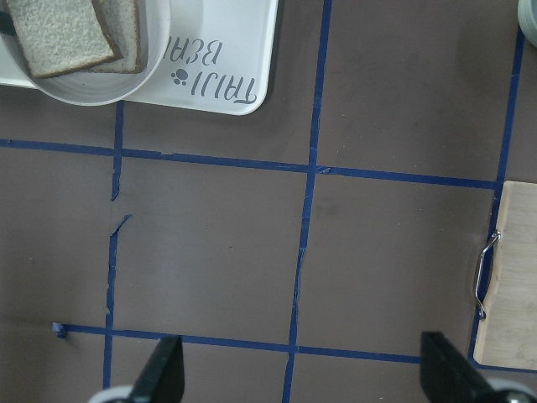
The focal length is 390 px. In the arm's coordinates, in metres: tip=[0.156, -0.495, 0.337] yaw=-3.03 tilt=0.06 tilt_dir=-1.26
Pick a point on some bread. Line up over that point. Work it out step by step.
Bread: at (64, 37)
Where the gripper would land: (283, 233)
Error right in the image ≈ -0.244 m
Error up in the image ≈ 0.233 m
Image right, in the arm's axes = (cos(yaw), sin(yaw)) = (cos(-3.03), sin(-3.03)) = (-0.994, -0.111)
Image up, in the arm's axes = (-sin(yaw), cos(yaw)) = (0.111, -0.994)
Move = error right · image right + error up · image up = -0.244 · (-0.994, -0.111) + 0.233 · (0.111, -0.994) = (0.268, -0.205) m
New position = tip + move = (0.156, -0.495) + (0.268, -0.205) = (0.424, -0.700) m
Length of the move = √(0.268² + (-0.205)²) = 0.337 m
Already lined up (within 0.02 m)? 0.337 ≥ 0.02, so no
